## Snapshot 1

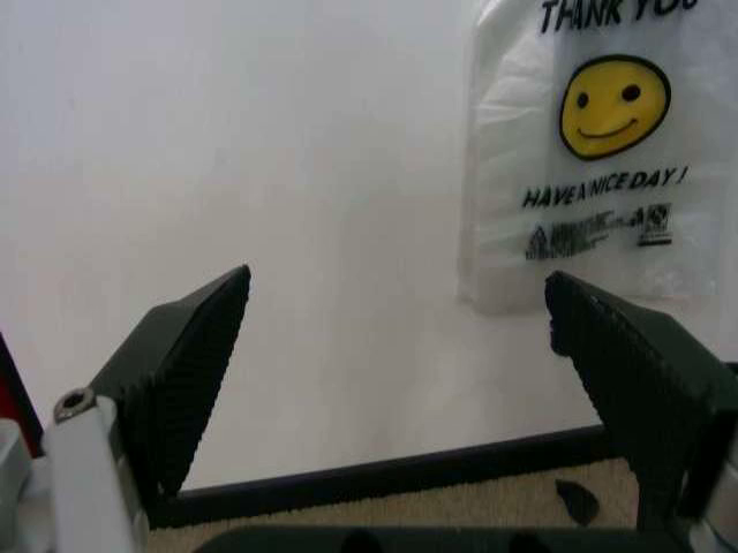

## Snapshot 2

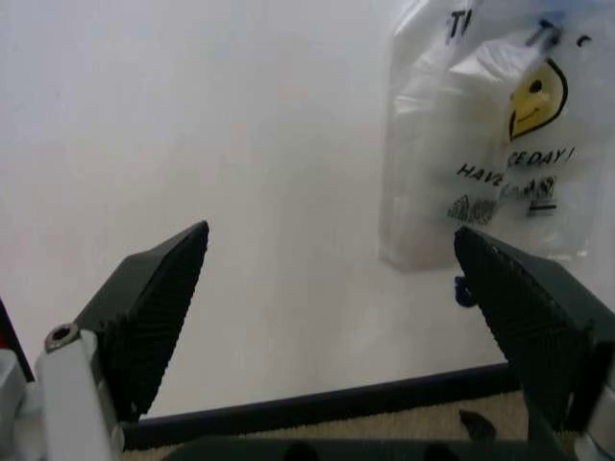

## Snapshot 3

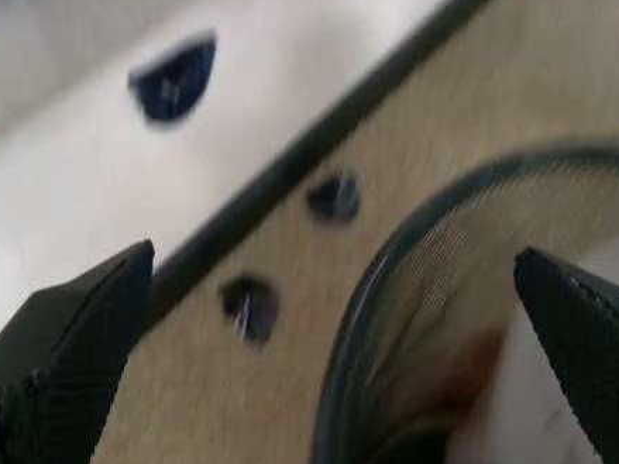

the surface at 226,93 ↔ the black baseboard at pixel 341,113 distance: 16.0cm.
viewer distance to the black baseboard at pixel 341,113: 48.1cm.
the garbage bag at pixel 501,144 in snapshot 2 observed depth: 44.8cm.
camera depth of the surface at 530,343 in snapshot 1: 53.3cm.
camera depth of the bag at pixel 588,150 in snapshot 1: 44.1cm.
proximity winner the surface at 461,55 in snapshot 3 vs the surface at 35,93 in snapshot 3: The surface at 35,93 in snapshot 3.
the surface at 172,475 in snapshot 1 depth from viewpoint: 8.2cm.
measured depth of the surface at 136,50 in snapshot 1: 40.7cm.
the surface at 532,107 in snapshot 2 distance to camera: 43.3cm.
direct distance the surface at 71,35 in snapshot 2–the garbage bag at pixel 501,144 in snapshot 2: 59.7cm.
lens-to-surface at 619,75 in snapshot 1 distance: 42.0cm.
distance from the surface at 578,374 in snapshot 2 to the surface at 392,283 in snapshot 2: 45.6cm.
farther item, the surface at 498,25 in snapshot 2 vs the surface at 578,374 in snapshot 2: The surface at 498,25 in snapshot 2.
